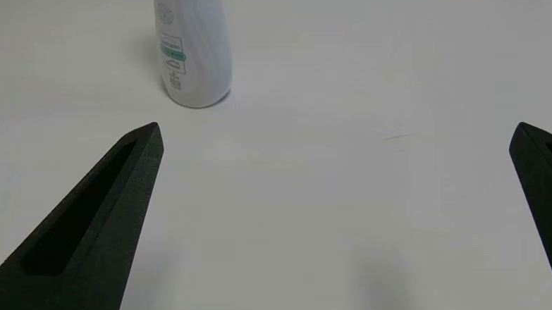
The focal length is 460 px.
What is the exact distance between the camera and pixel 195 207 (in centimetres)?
24.9

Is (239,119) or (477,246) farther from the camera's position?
(239,119)

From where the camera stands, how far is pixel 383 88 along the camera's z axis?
0.332 metres

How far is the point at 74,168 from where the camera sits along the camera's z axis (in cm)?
26.4

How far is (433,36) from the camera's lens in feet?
1.273

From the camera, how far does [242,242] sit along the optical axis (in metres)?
0.235

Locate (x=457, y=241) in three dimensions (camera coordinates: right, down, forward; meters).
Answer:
(0.097, 0.046, 0.239)

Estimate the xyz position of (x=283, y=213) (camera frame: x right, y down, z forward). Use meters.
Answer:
(0.004, 0.032, 0.248)

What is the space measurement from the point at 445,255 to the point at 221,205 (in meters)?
0.122

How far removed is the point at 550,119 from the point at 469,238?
0.136 m

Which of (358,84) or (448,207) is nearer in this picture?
(448,207)

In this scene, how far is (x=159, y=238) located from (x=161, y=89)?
0.123 metres

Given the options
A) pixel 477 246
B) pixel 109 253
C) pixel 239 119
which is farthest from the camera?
pixel 239 119

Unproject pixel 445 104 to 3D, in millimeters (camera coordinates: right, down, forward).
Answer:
(122, -36, 321)

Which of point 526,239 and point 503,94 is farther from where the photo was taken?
point 503,94

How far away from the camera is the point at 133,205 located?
0.113 meters

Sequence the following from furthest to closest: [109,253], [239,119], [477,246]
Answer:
[239,119]
[477,246]
[109,253]

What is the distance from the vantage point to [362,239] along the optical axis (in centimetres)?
23.8

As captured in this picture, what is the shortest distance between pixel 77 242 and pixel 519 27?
0.430 meters

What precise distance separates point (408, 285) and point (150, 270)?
12.6 cm

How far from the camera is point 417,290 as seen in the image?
0.718 feet

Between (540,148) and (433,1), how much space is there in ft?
1.186

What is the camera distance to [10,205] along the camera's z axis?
0.245 meters
